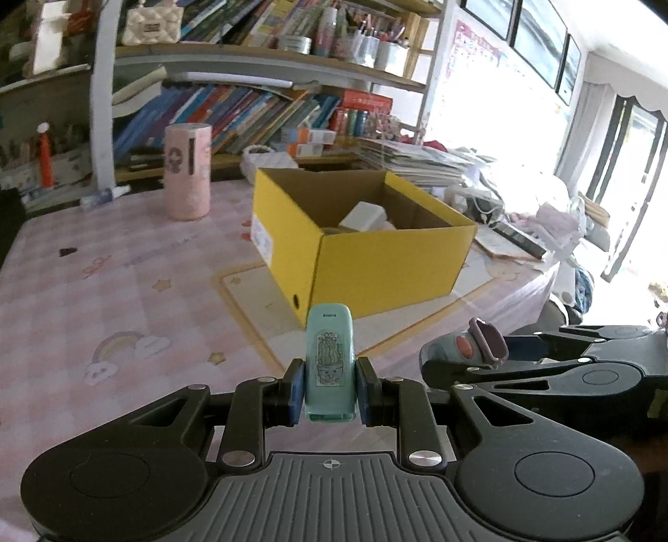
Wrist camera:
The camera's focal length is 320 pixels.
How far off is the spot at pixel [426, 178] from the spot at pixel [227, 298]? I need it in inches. 26.0 inches
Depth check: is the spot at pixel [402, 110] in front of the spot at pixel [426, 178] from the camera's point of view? nope
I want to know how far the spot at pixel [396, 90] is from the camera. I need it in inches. 45.3 inches
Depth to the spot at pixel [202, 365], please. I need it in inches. 11.0 inches
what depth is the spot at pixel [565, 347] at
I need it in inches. 6.6 inches
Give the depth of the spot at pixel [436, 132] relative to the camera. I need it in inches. 58.6 inches
